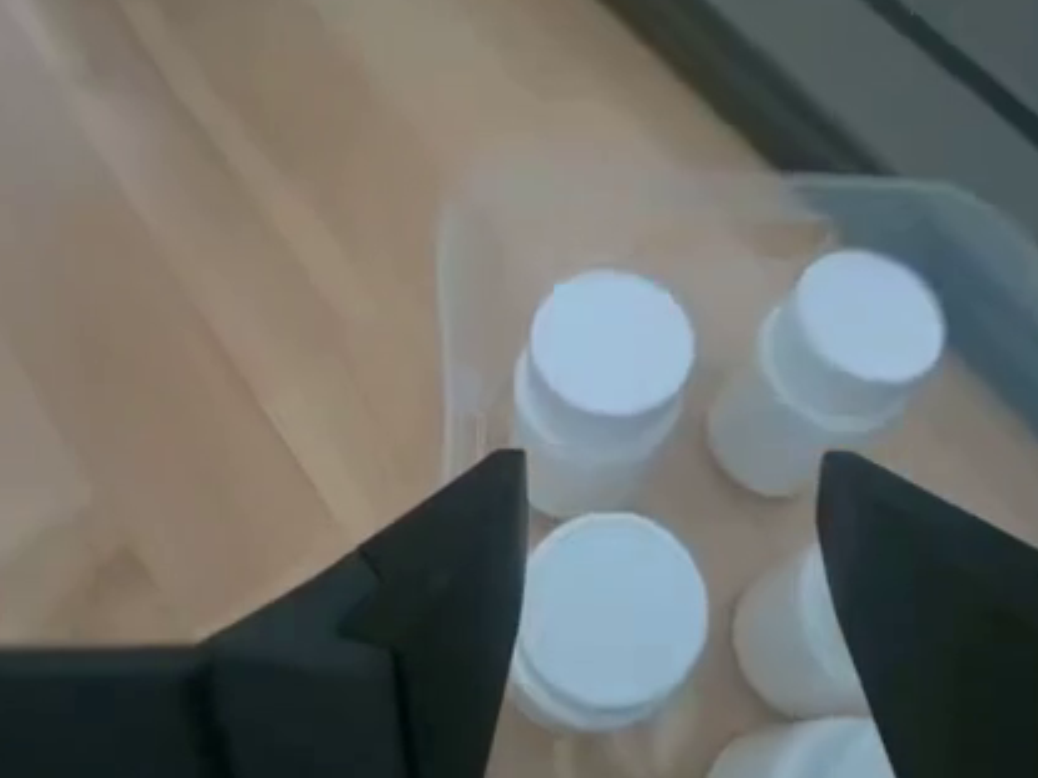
Prompt: How far apart are the round cap @ (612, 602) and the bottle @ (852, 335) in real space, point to point?
Response: 0.079 m

Prompt: How broad is the bottle @ (852, 335)?
Response: 0.037 m

Prompt: Looking at this photo, what's the depth of the bottle @ (852, 335)?
Response: 0.178 m

